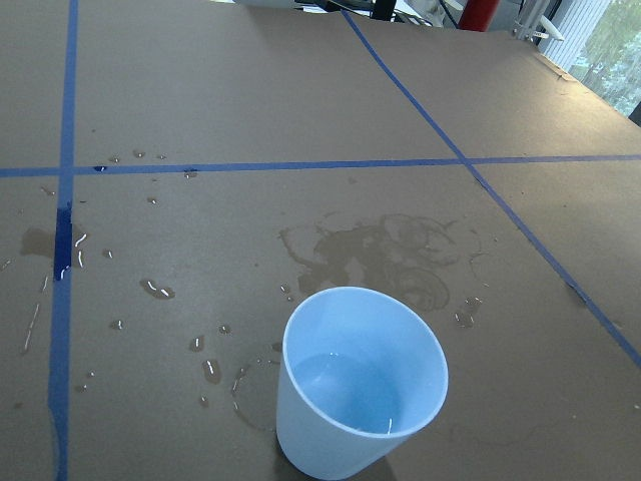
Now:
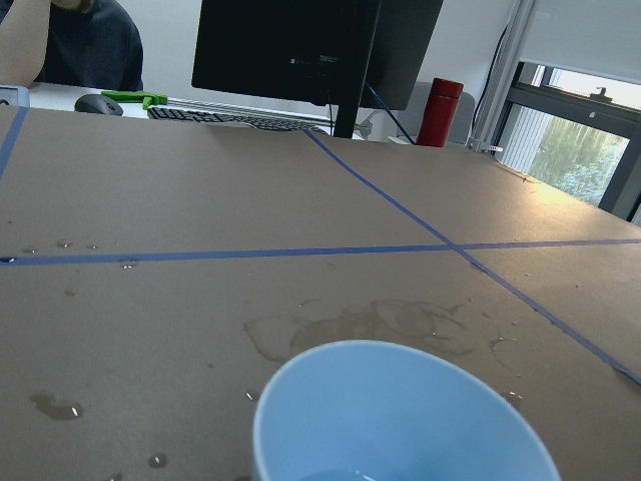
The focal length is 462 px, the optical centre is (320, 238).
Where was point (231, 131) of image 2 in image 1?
[271, 16]
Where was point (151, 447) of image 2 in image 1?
[220, 320]
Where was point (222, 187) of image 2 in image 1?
[262, 90]
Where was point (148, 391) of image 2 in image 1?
[215, 282]
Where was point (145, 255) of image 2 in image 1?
[202, 165]
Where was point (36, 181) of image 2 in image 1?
[104, 85]
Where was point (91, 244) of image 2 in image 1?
[159, 153]
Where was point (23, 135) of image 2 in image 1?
[82, 26]
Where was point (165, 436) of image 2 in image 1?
[228, 313]
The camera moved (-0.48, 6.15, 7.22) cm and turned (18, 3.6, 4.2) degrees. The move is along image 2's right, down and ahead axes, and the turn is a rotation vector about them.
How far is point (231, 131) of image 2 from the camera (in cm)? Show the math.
Same point in image 1: (271, 16)
Lens distortion: small
Without the rotation = (271, 16) rotated by (-18, -3.6, -4.2) degrees = (237, 179)
Shift in y = 179 - 131 = 48 px
Pixels from centre = 179 - 238 = -59 px
Depth = (focal length × move down - pixels from centre × move ahead) / shift = (462 × 6.15 - (-59) × 7.22) / 48 = (2841.3 - (-425.98)) / 48 = 3267.28 / 48 = 68.1 cm
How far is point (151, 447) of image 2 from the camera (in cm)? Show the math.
Same point in image 1: (220, 320)
Lens distortion: small
Without the rotation = (220, 320) rotated by (-18, -3.6, -4.2) degrees = (188, 497)
Shift in y = 497 - 447 = 50 px
Pixels from centre = 497 - 238 = 259 px
Depth = (focal length × move down - pixels from centre × move ahead) / shift = (462 × 6.15 - 259 × 7.22) / 50 = (2841.3 - 1869.98) / 50 = 971.32 / 50 = 19.4 cm
